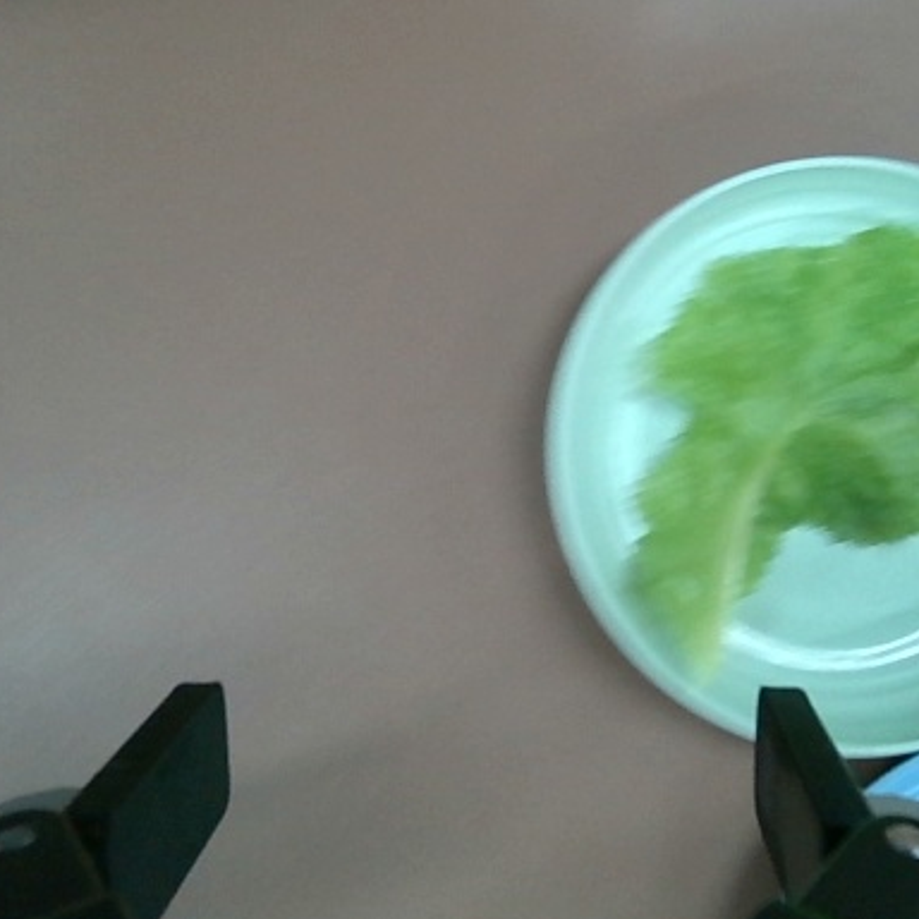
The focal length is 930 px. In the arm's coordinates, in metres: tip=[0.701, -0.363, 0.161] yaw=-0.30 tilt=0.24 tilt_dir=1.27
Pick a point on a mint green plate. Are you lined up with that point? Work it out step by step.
Mint green plate: at (915, 642)
Spot straight below the gripper: (521, 638)
Offset right in the picture ≈ 0.134 m
Offset up in the picture ≈ -0.004 m
Picture right, in the arm's axes = (cos(yaw), sin(yaw)) = (cos(-0.30), sin(-0.30)) = (0.955, -0.296)
Picture up, in the arm's axes = (-sin(yaw), cos(yaw)) = (0.296, 0.955)
Move = offset right × picture right + offset up × picture up = 0.134 × (0.955, -0.296) + (-0.004) × (0.296, 0.955) = (0.127, -0.043) m
Goal = tip + move = (0.701, -0.363) + (0.127, -0.043) = (0.828, -0.406) m
Length of the move = √(0.127² + (-0.043)²) = 0.134 m
Lined up (within 0.02 m)? 0.134 ≥ 0.02, so no
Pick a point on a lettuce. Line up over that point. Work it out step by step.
Lettuce: at (862, 403)
Spot straight below the gripper: (521, 638)
Offset right in the picture ≈ 0.115 m
Offset up in the picture ≈ 0.076 m
Picture right, in the arm's axes = (cos(yaw), sin(yaw)) = (cos(-0.30), sin(-0.30)) = (0.955, -0.296)
Picture up, in the arm's axes = (-sin(yaw), cos(yaw)) = (0.296, 0.955)
Move = offset right × picture right + offset up × picture up = 0.115 × (0.955, -0.296) + 0.076 × (0.296, 0.955) = (0.132, 0.039) m
Goal = tip + move = (0.701, -0.363) + (0.132, 0.039) = (0.833, -0.324) m
Length of the move = √(0.132² + 0.039²) = 0.138 m
Already lined up (within 0.02 m)? 0.138 ≥ 0.02, so no
